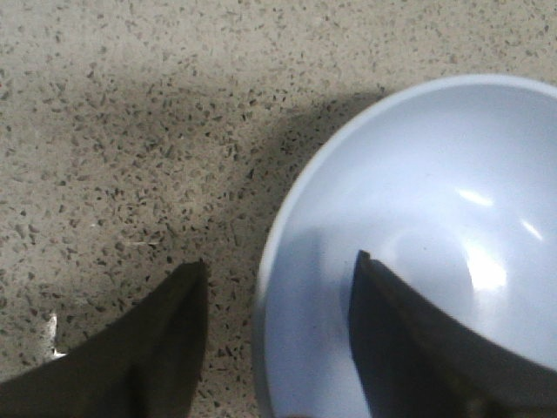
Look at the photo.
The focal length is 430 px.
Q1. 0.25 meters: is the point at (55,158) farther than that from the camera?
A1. no

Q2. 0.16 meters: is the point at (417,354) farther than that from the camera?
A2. no

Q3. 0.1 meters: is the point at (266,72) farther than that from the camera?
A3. yes

